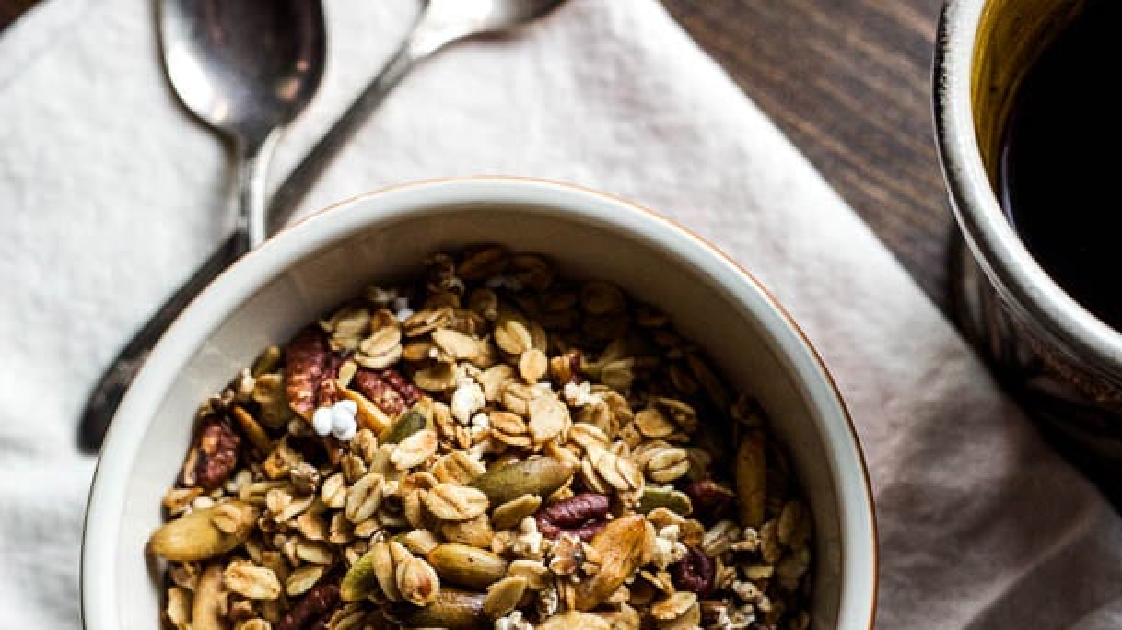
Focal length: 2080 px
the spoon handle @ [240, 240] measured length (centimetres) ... 11
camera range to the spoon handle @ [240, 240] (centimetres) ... 40
